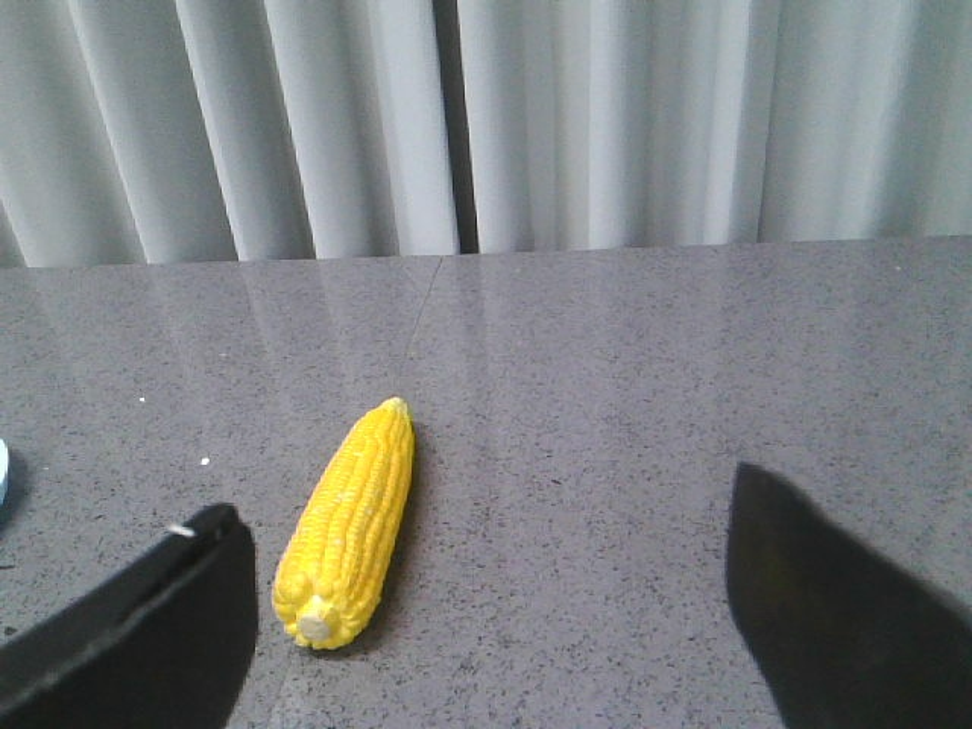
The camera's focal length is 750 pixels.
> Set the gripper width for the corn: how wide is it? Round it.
5 centimetres
